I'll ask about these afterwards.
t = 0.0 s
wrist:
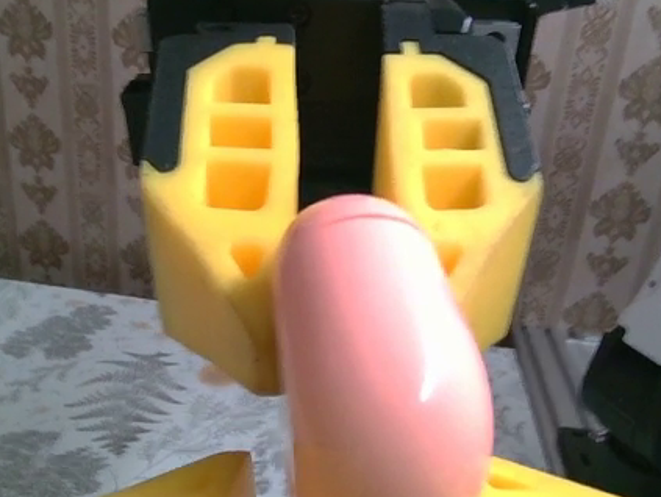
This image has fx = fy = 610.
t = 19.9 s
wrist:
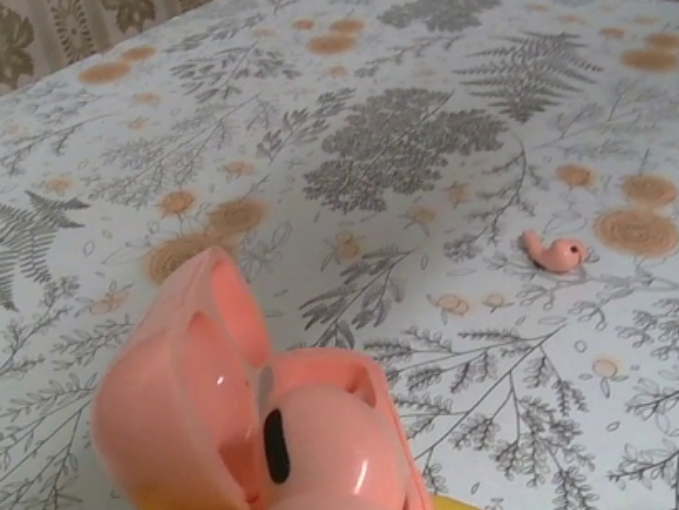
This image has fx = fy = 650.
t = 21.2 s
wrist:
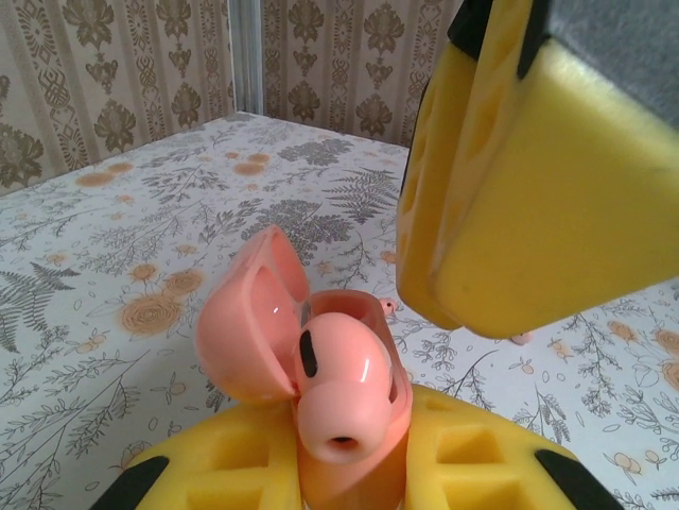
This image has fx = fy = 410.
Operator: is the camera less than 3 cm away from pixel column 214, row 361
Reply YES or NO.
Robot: NO
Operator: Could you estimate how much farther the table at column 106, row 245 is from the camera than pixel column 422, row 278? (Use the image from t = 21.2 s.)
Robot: 29.5 cm
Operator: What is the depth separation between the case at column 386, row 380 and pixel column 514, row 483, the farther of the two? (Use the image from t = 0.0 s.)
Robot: 2.0 cm
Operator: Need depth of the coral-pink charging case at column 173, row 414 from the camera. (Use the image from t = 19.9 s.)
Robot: 5.8 cm
